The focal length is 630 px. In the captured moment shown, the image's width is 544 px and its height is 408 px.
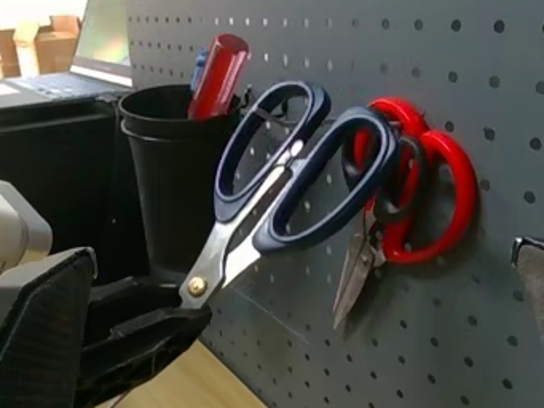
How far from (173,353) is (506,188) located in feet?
0.544

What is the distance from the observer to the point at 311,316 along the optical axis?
1.477 feet

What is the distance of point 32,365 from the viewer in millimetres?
76

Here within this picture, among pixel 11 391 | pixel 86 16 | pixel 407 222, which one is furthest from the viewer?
pixel 86 16

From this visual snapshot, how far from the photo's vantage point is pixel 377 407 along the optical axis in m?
0.400

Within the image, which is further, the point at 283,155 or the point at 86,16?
the point at 86,16

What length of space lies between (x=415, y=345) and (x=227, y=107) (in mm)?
179

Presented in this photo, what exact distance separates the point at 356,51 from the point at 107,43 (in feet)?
2.351

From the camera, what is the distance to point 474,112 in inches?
11.75

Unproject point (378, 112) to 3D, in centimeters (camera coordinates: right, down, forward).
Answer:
(5.7, -4.9, 33.9)

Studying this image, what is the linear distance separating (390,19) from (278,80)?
0.374 feet

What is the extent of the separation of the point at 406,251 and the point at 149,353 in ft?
0.529

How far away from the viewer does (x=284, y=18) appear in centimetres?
41.8

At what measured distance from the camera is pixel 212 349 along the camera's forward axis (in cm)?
61.7

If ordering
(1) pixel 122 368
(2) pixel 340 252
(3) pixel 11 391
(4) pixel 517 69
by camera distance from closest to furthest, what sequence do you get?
(3) pixel 11 391 → (1) pixel 122 368 → (4) pixel 517 69 → (2) pixel 340 252

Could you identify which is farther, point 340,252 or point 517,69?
point 340,252

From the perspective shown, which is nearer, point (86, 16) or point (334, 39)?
point (334, 39)

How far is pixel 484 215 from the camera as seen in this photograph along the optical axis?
30.3 centimetres

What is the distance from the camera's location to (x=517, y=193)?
28.6 cm

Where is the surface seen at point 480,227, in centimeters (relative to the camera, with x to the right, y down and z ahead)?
(10.0, 1.1, 30.5)

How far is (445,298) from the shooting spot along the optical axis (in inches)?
13.12

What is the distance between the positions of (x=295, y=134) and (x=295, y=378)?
240 mm

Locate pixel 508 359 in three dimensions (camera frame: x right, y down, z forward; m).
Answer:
(0.114, 0.075, 0.307)
